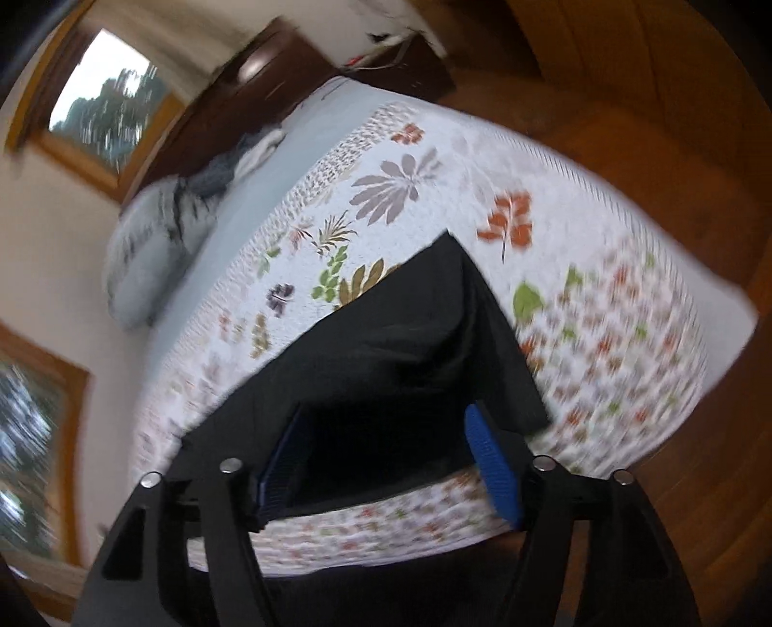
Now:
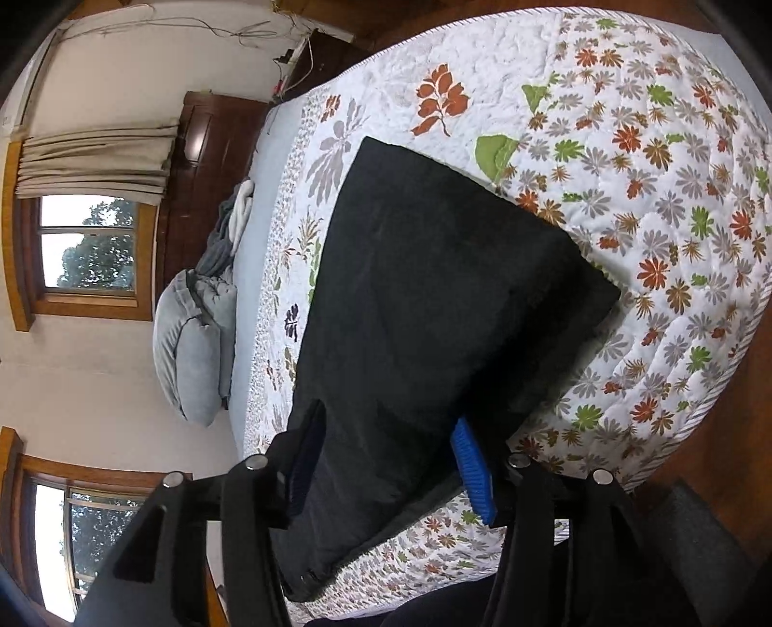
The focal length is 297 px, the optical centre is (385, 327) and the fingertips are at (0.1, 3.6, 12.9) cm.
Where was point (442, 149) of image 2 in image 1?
[494, 269]
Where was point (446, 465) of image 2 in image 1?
[405, 470]
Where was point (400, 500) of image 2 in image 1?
[350, 485]
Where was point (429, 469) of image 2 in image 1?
[388, 470]
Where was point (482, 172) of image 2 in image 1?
[512, 308]
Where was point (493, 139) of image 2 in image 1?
[530, 292]
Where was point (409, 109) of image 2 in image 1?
[482, 208]
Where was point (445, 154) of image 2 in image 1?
[494, 274]
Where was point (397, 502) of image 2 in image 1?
[346, 487]
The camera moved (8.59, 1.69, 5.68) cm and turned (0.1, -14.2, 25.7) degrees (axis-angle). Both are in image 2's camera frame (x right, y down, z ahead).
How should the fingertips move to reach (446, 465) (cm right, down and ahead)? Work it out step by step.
Match in image 1: (405, 470)
Lens distortion: small
Corrected for the turn = (405, 470) rotated by (-0.1, 14.2, -25.7) degrees = (546, 440)
Parallax in x = 546 - 446 = 100 px
Pixels from centre = 546 - 385 = 161 px
Depth = (focal length · move right - pixels from centre · move ahead) / parallax = (297 · 8.59 - 161 · 5.68) / 100 = (2551.23 - 914.48) / 100 = 1636.75 / 100 = 16.4 cm
Right of the camera ≈ 3.7 cm
Down from the camera ≈ 8.4 cm
From the fingertips = (right, down, depth) - fingertips = (3.7, 8.4, 16.4) - (0.1, 3.6, 12.9) = (3.6, 4.8, 3.5) cm
Between the fingers? no
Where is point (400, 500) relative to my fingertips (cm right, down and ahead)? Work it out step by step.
Match in image 1: (350, 485)
Lens distortion: large, but it mostly cancels out here
Corrected for the turn = (350, 485) rotated by (-0.1, 14.2, -25.7) degrees = (496, 474)
Parallax in x = 496 - 400 = 96 px
Pixels from centre = 496 - 385 = 111 px
Depth = (focal length · move right - pixels from centre · move ahead) / parallax = (297 · 8.59 - 111 · 5.68) / 96 = (2551.23 - 630.48) / 96 = 1920.75 / 96 = 20.0 cm
Right of the camera ≈ 1.1 cm
Down from the camera ≈ 13.3 cm
From the fingertips = (right, down, depth) - fingertips = (1.1, 13.3, 20.0) - (0.1, 3.6, 12.9) = (1.0, 9.7, 7.1) cm
Between the fingers? no
